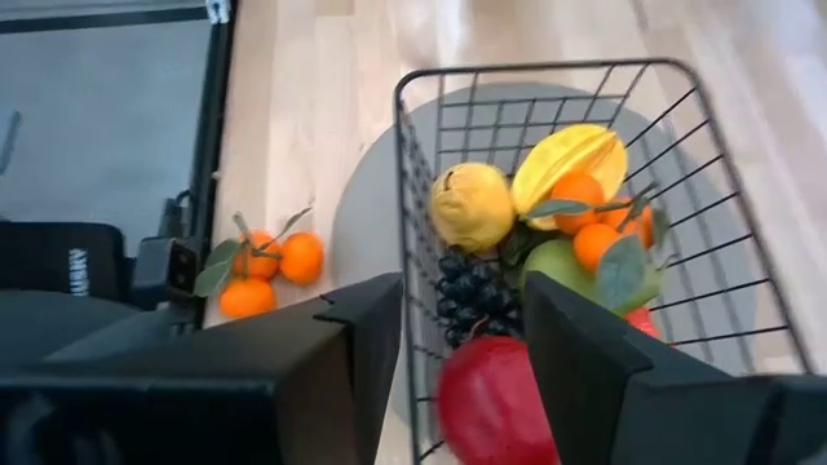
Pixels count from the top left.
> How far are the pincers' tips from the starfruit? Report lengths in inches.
9.5 inches.
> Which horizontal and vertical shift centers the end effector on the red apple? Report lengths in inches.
Right: 1.3 inches and down: 3.8 inches.
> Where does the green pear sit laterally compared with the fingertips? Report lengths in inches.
Right: 3.9 inches.
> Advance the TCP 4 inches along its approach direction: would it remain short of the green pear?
Yes.
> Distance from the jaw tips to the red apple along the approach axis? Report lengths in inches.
2.6 inches.
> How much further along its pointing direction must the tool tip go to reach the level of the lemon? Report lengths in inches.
8.0 inches.
